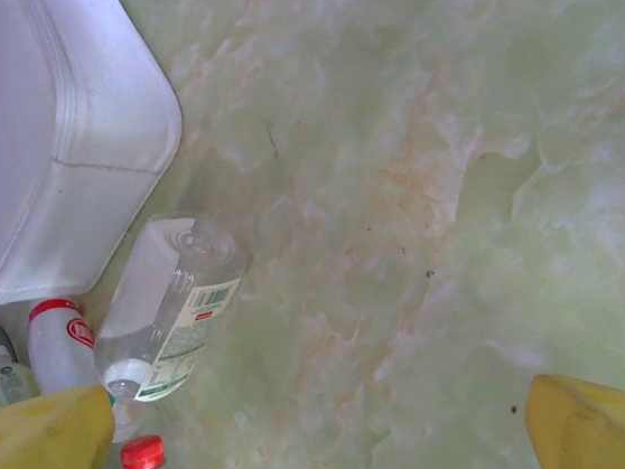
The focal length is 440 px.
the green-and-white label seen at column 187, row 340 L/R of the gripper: left
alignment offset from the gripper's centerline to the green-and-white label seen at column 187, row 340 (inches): left: 3.2, down: 4.4
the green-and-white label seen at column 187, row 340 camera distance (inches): 11.1
